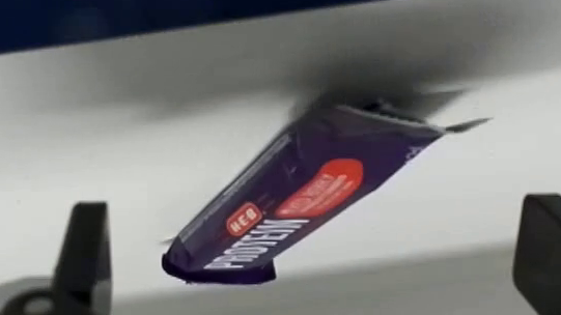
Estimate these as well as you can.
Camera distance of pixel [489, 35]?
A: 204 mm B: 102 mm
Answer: A
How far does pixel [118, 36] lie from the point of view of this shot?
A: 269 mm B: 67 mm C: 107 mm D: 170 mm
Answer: D
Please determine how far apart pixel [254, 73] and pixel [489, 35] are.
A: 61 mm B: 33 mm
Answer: A
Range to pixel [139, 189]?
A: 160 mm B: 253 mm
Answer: B
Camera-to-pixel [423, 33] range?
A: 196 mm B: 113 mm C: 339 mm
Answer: A
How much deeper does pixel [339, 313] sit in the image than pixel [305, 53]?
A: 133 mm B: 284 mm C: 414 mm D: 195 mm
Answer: B
